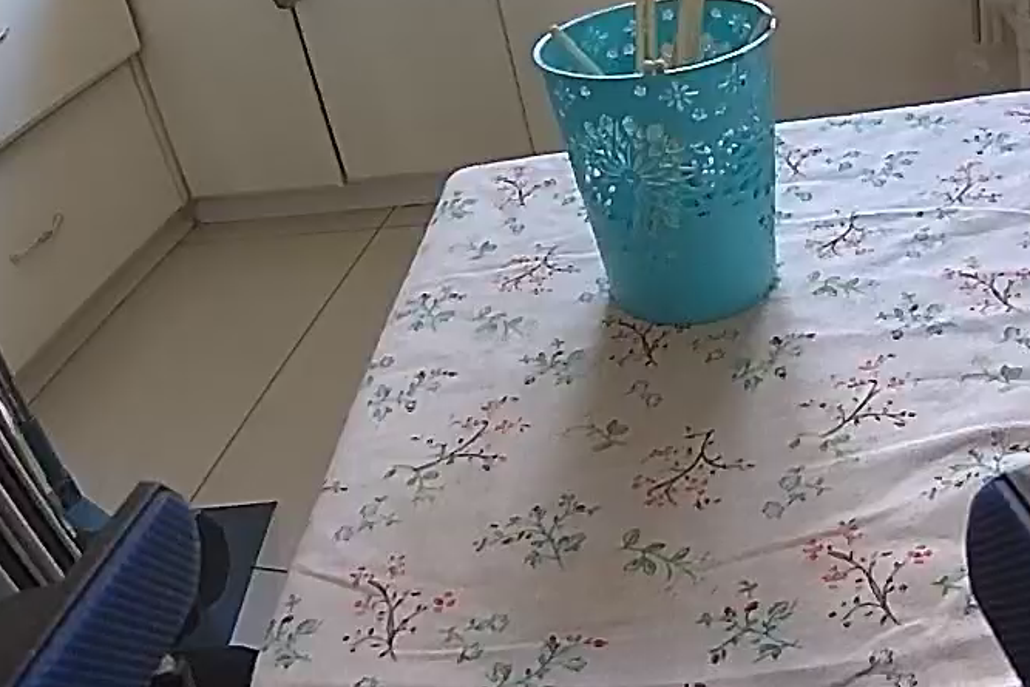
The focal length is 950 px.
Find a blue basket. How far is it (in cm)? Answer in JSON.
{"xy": [674, 150], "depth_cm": 47.9}
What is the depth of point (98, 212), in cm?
155.1
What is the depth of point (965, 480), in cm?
38.2
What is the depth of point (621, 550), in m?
0.396
